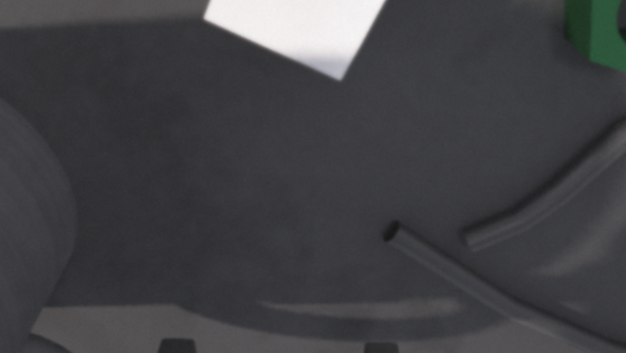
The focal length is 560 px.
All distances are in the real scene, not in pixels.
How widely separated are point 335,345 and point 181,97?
0.091 metres

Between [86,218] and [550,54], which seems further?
[86,218]

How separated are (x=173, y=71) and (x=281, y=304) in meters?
0.075

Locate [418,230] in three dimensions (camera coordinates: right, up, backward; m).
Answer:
(0.028, -0.014, -0.148)

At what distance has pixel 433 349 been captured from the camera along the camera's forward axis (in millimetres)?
173

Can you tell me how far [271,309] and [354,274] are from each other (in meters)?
0.027

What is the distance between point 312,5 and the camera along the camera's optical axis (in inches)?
3.55

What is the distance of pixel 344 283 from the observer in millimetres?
158

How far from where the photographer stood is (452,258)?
149mm

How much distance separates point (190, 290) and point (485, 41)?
10.1 centimetres

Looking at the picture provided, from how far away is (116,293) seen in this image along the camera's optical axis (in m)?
0.159

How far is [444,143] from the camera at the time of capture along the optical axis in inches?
5.25

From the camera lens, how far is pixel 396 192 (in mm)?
141

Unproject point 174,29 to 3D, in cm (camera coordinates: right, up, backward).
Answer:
(-2.9, 3.1, -11.8)

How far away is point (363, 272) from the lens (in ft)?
0.510

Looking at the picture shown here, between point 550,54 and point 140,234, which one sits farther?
point 140,234
